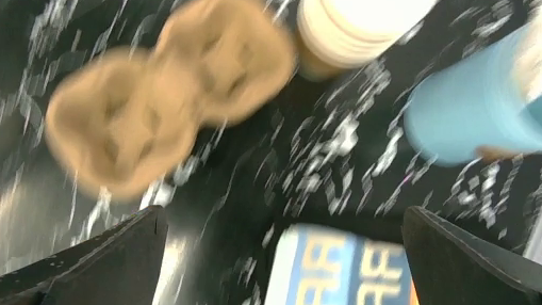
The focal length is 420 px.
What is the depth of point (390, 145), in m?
0.463
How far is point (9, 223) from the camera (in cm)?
37.5
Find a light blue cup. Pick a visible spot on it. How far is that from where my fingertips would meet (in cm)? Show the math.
Where the fingertips would meet: pixel (283, 213), depth ≈ 14.9 cm
Light blue cup: pixel (470, 107), depth ≈ 37.1 cm
Ahead = object depth - fingertip depth = 37.1 - 14.9 = 22.2 cm
Right of the fingertips ≈ 16.4 cm
Down from the fingertips ≈ -6.6 cm
Straight-line distance = sqrt(ahead^2 + right^2 + down^2) = sqrt(22.2^2 + 16.4^2 + (-6.6)^2) = 28.4 cm
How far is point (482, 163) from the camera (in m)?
0.487
